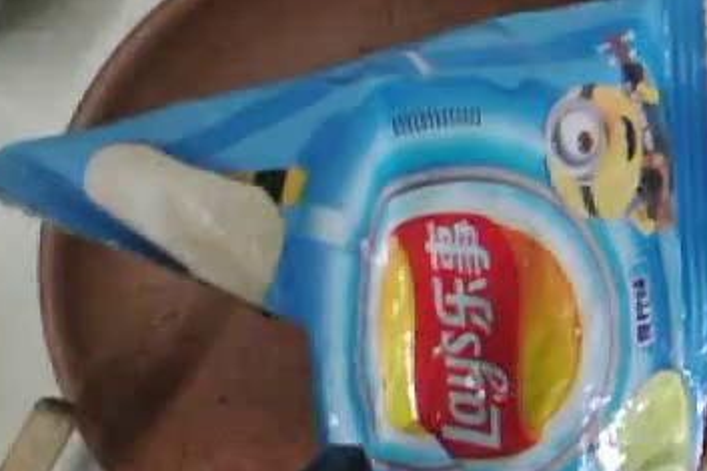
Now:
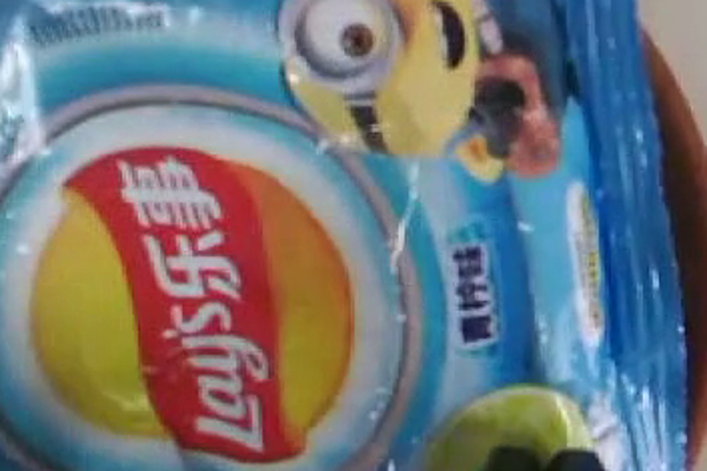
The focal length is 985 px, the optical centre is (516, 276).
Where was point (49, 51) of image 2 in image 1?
[402, 139]
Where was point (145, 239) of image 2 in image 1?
[433, 280]
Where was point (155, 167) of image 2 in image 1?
[452, 227]
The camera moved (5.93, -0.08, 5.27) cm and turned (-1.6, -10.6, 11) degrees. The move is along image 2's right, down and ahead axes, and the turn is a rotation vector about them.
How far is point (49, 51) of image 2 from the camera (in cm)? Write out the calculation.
Same point in image 1: (402, 139)
Lens distortion: small
Corrected for the turn = (402, 139) rotated by (1.6, 10.6, -11) degrees = (557, 119)
Shift in x = 557 - 49 = 508 px
Pixels from centre = 557 - 516 = 41 px
Depth = (focal length * move right - pixels from centre * move ahead) / shift = (985 * 5.93 - 41 * 5.27) / 508 = (5841.05 - 216.07) / 508 = 5624.98 / 508 = 11.1 cm
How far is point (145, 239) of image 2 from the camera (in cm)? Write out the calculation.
Same point in image 1: (433, 280)
Lens distortion: small
Corrected for the turn = (433, 280) rotated by (1.6, 10.6, -11) degrees = (614, 251)
Shift in x = 614 - 145 = 469 px
Pixels from centre = 614 - 516 = 98 px
Depth = (focal length * move right - pixels from centre * move ahead) / shift = (985 * 5.93 - 98 * 5.27) / 469 = (5841.05 - 516.46) / 469 = 5324.59 / 469 = 11.4 cm
